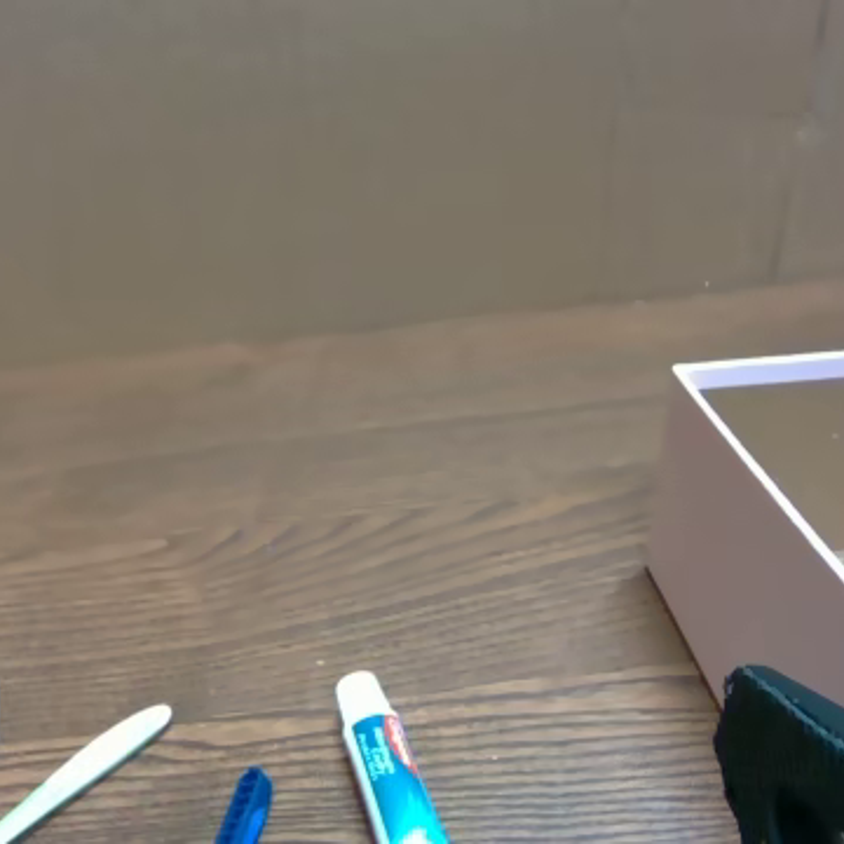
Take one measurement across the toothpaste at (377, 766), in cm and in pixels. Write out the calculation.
True size ≈ 1.9 cm
Edges: (357, 775), (411, 753)
Apparent size = √((411 − 357)² + (775 − 753)²) = 58 px
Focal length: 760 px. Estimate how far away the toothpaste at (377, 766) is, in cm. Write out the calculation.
Distance = focal length × true size ÷ apparent size = 760 × 1.9 ÷ 58 = 24.9 cm
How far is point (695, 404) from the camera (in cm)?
27.8
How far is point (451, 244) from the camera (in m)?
0.584
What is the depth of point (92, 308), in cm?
59.0
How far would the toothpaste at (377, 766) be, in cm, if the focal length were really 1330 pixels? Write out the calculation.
Distance = focal length × true size ÷ apparent size = 1330 × 1.9 ÷ 58 = 43.6 cm
